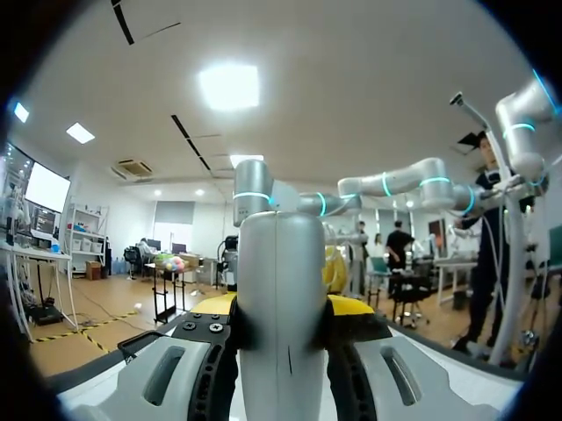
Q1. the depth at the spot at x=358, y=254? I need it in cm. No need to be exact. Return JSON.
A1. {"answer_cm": 207}

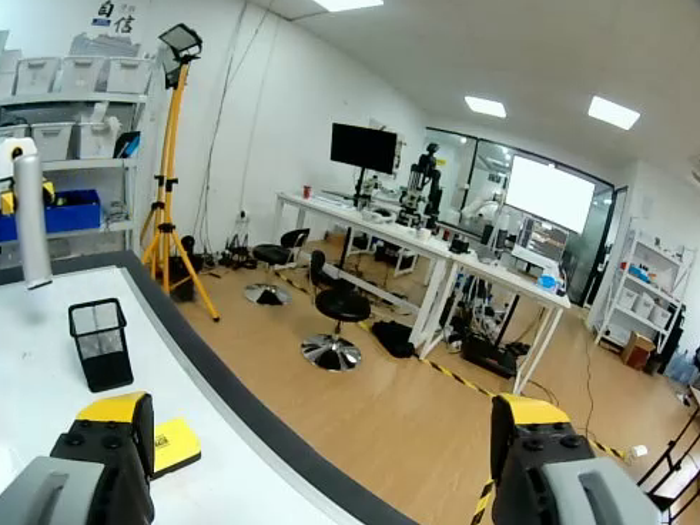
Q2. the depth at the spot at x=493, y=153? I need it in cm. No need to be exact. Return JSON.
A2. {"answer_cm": 504}

